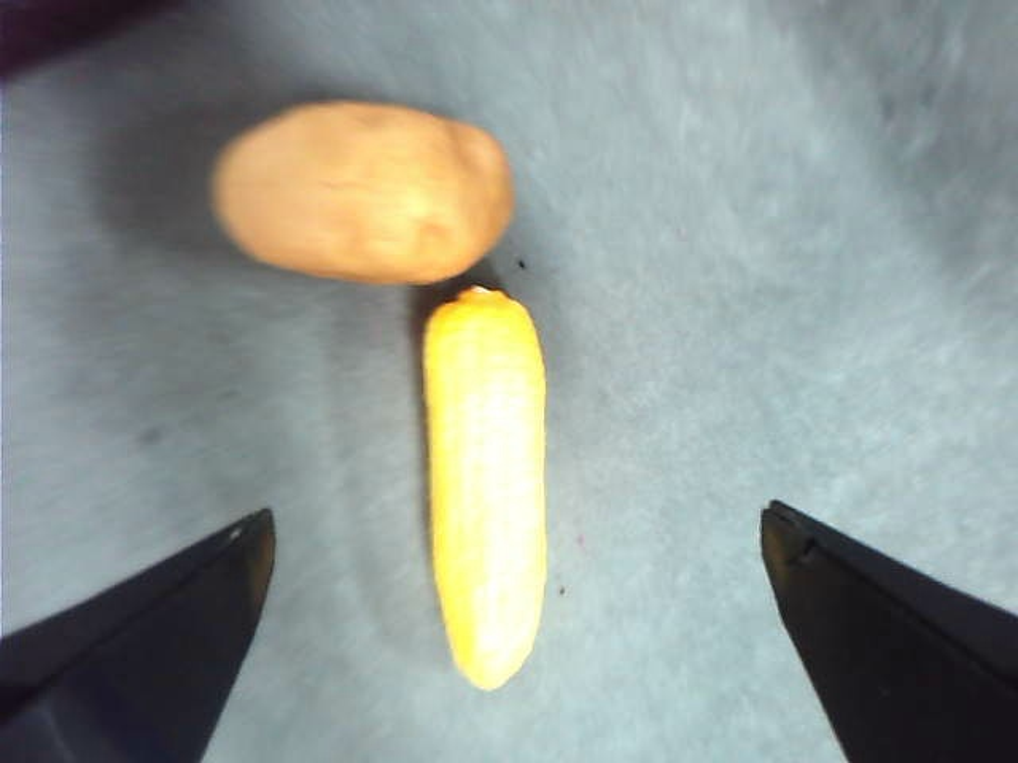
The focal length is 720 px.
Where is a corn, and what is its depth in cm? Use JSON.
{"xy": [485, 479], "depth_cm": 23.9}
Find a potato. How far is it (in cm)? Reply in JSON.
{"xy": [363, 191], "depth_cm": 22.0}
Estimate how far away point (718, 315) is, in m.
0.306
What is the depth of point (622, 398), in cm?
29.3
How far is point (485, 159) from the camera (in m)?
0.240
